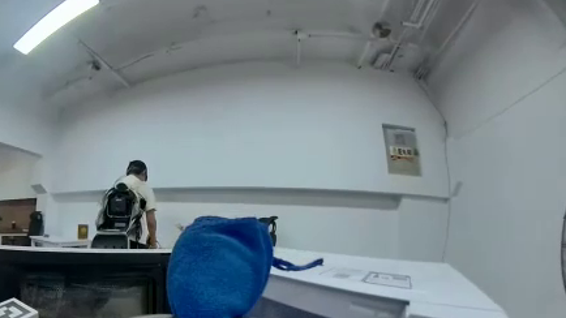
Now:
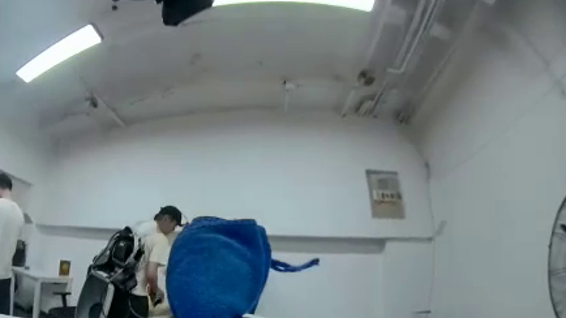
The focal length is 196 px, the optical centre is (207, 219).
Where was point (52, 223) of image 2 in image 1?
[66, 190]
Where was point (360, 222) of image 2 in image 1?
[375, 176]
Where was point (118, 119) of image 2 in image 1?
[122, 79]
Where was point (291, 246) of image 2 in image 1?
[302, 200]
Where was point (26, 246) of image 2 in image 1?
[43, 216]
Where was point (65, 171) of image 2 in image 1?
[74, 138]
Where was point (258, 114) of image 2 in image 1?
[269, 65]
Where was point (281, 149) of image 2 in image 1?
[293, 101]
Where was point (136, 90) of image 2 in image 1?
[138, 48]
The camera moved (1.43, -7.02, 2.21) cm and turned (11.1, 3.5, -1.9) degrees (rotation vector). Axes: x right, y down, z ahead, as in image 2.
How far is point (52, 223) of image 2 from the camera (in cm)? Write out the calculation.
Match in image 1: (66, 190)
Lens distortion: too large to triangulate
Estimated depth: about 267.8 cm
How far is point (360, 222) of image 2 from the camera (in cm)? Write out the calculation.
Match in image 1: (375, 176)
Lens distortion: too large to triangulate
Estimated depth: about 169.7 cm
